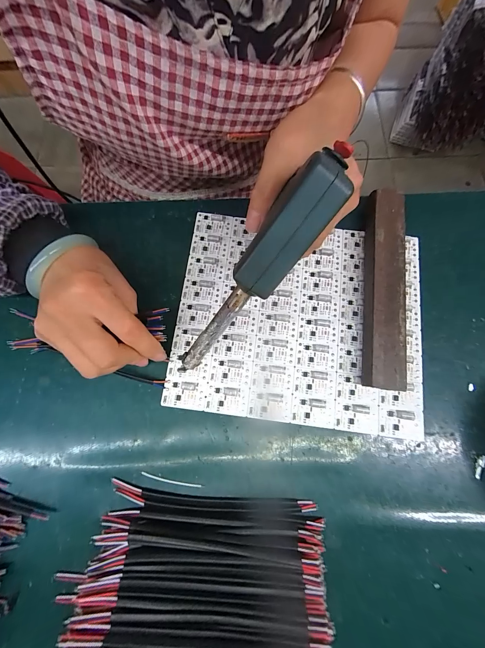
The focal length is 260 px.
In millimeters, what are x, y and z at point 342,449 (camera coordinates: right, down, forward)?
(89, 112, 228)

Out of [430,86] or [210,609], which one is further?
[430,86]

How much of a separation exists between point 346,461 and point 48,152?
1.747 m

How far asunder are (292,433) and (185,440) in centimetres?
9.8

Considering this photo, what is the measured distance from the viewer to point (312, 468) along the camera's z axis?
0.226 meters

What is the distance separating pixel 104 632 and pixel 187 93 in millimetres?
376

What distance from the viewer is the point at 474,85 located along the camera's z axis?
0.956m

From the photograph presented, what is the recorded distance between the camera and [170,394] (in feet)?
0.783

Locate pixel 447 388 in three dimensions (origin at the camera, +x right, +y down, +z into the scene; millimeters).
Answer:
(193, 61, 241)

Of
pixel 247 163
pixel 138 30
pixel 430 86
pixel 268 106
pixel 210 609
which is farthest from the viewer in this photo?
pixel 430 86

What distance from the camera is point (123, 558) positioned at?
0.196 m

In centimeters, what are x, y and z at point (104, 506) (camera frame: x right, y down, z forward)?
(-11.8, 15.6, 21.9)

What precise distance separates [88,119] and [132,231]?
0.314 ft

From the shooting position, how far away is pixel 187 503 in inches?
8.56

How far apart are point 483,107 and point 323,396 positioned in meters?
1.483

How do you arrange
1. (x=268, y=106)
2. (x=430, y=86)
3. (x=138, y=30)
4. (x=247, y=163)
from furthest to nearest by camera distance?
1. (x=430, y=86)
2. (x=247, y=163)
3. (x=268, y=106)
4. (x=138, y=30)

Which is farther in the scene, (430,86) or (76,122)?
(430,86)

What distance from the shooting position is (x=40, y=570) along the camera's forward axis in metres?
0.210

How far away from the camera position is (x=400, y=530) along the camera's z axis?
215 mm

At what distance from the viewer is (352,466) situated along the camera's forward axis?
225 millimetres

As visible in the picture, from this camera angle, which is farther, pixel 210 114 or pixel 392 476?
pixel 392 476

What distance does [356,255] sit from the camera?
27.3 centimetres

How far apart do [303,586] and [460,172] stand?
174.0 centimetres
